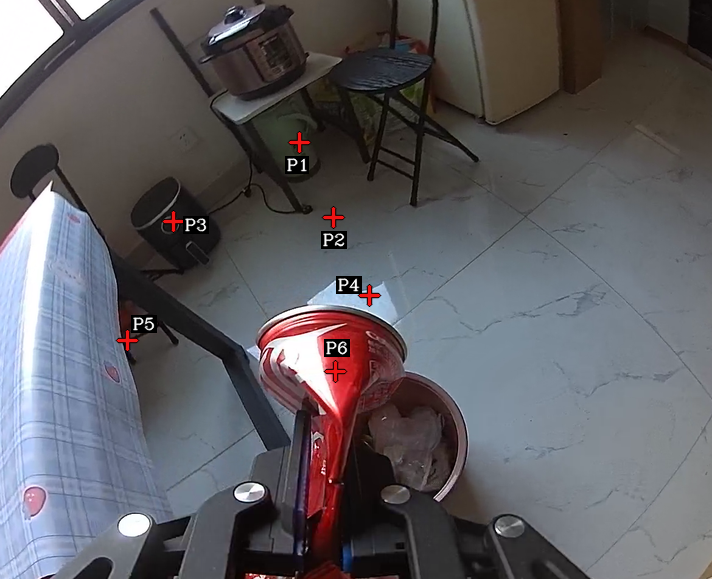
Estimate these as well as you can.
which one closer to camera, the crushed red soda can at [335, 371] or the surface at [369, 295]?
The crushed red soda can at [335, 371]
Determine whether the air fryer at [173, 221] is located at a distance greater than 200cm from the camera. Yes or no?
No
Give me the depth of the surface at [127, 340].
~120cm
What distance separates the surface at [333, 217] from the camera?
~124cm
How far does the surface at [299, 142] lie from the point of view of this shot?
~128cm
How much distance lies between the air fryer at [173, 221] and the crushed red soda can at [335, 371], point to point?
~126cm
